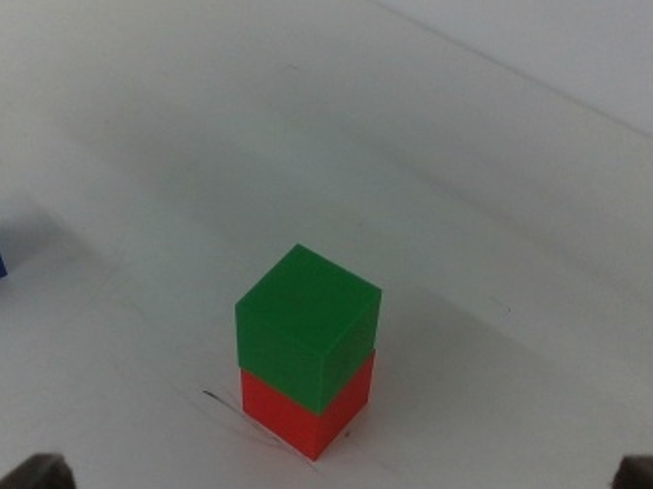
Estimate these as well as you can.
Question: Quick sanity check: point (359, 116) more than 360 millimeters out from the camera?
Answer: Yes

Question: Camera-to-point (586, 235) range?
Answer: About 585 millimeters

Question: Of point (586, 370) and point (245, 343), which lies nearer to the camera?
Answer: Point (245, 343)

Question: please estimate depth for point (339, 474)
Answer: About 447 millimeters

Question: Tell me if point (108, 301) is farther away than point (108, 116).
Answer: No

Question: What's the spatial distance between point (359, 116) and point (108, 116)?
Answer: About 185 millimeters

